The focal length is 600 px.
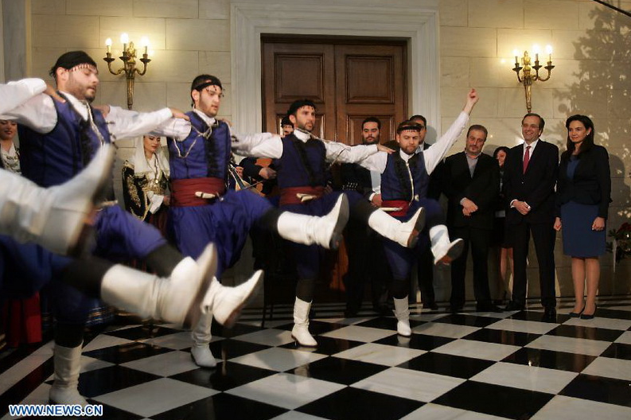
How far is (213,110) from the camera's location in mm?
3401

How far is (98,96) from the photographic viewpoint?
5268 millimetres

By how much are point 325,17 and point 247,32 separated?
0.75 meters

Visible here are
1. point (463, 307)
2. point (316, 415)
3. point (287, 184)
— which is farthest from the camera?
point (463, 307)

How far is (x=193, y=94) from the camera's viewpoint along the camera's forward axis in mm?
3460

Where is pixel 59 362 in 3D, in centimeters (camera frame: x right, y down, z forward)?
(-114, 68, 265)

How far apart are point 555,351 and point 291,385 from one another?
5.45 feet

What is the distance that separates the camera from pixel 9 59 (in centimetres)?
481

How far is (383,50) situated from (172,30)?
6.68 ft

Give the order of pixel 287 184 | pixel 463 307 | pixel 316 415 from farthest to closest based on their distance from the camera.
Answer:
pixel 463 307 > pixel 287 184 > pixel 316 415

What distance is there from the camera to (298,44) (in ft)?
18.8

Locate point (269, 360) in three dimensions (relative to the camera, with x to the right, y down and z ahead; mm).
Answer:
(-267, 873, 3453)

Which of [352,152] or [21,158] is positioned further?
[352,152]

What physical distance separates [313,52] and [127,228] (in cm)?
383

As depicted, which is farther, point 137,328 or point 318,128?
point 318,128

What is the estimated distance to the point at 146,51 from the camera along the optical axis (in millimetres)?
5228

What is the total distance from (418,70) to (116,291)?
4412 mm

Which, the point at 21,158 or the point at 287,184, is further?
the point at 287,184

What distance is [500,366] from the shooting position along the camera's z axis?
324 centimetres

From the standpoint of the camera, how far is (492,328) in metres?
4.26

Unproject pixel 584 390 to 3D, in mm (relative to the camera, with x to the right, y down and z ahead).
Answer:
(1266, 852, 2802)

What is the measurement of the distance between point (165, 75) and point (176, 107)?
1.02 feet

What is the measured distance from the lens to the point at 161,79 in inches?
212
